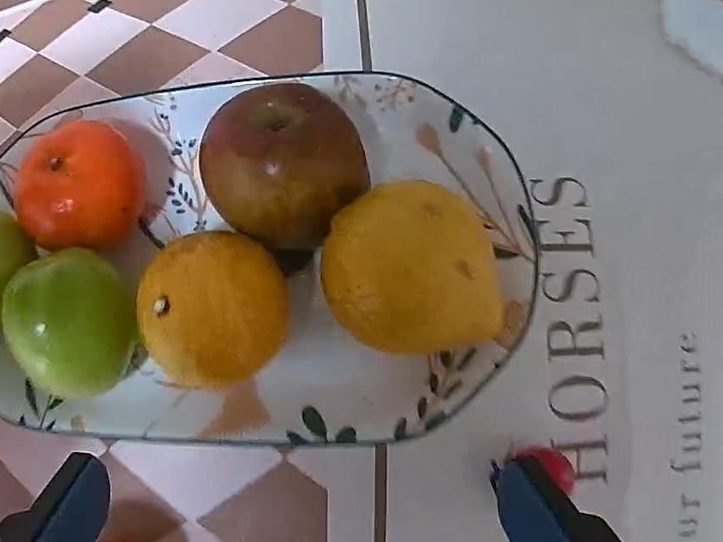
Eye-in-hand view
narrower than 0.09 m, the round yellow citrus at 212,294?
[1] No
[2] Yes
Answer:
2
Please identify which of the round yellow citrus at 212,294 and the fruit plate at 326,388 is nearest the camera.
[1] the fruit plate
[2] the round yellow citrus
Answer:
2
